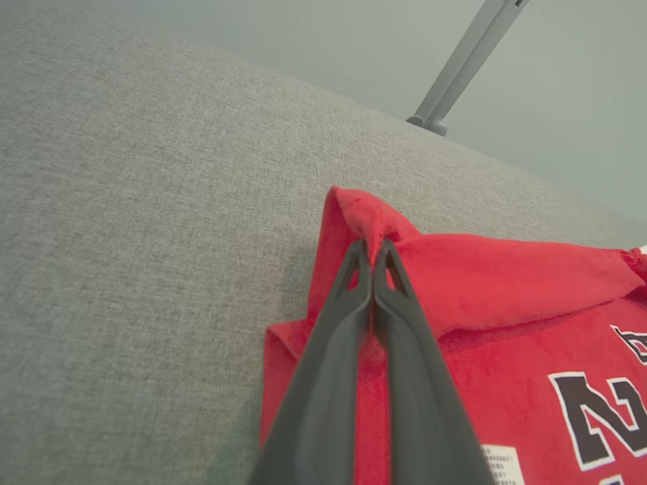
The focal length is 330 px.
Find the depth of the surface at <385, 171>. About 9.0 inches
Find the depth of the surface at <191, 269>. About 5.5 inches
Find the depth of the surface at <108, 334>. About 4.7 inches
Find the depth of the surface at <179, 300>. About 5.2 inches
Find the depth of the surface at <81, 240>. About 5.3 inches
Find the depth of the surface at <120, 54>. About 8.4 inches
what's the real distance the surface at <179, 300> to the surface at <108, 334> About 1.0 inches
